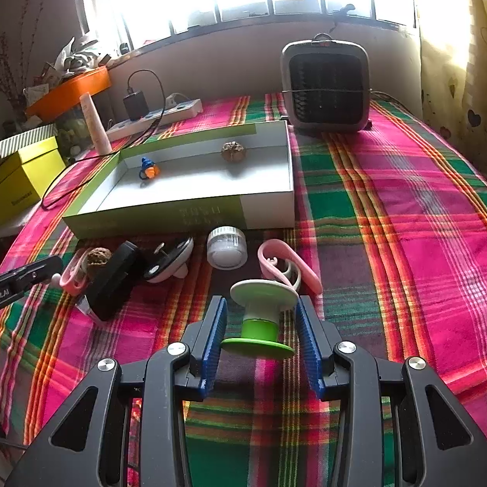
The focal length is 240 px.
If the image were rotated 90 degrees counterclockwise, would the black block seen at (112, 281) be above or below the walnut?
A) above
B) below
B
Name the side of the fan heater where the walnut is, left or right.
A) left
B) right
A
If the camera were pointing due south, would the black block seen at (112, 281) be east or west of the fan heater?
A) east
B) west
A
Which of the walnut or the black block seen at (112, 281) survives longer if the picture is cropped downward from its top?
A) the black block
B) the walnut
A
